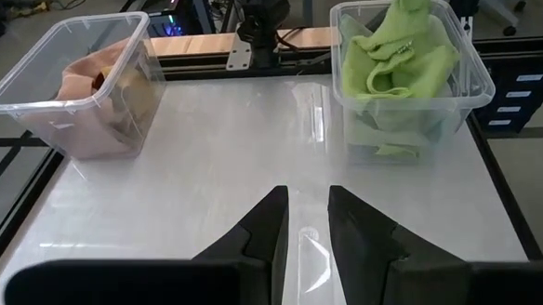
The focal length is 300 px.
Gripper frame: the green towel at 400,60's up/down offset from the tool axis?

28 millimetres up.

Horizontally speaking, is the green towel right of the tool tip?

Yep.

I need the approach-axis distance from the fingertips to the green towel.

~331 millimetres.

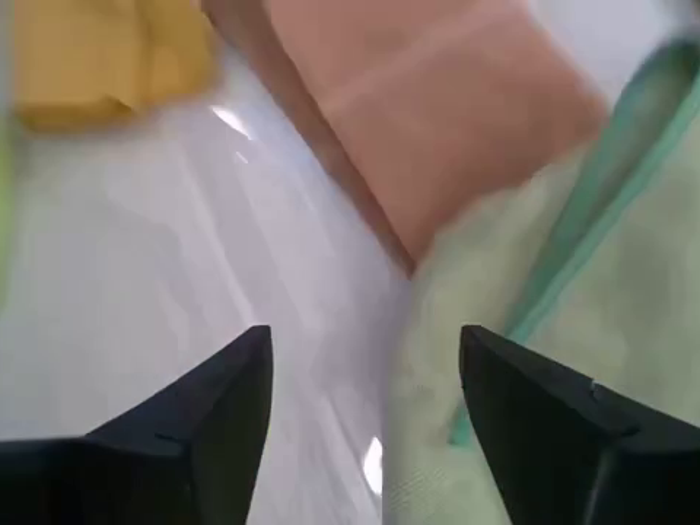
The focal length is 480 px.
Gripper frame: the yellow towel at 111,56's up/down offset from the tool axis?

74 millimetres up.

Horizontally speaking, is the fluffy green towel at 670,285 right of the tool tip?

Yep.

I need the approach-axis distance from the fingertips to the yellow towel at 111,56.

~214 millimetres.

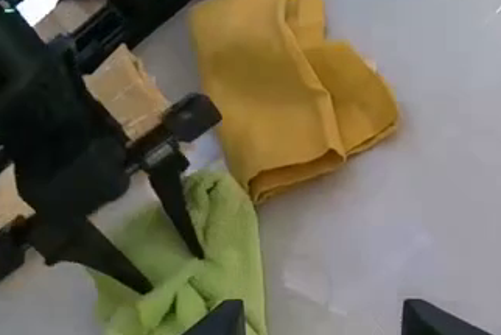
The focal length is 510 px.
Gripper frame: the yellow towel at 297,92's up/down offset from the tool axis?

20 millimetres up.

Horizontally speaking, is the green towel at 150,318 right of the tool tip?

Nope.

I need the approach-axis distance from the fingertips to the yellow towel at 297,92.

~310 millimetres.

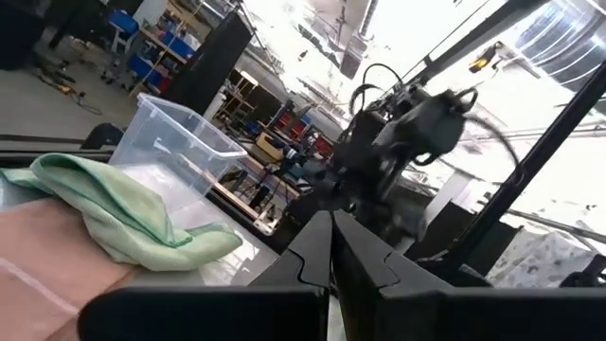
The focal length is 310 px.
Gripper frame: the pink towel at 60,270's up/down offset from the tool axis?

135 millimetres down.

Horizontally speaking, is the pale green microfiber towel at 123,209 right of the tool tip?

Nope.

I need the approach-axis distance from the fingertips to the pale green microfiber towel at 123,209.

~254 millimetres.

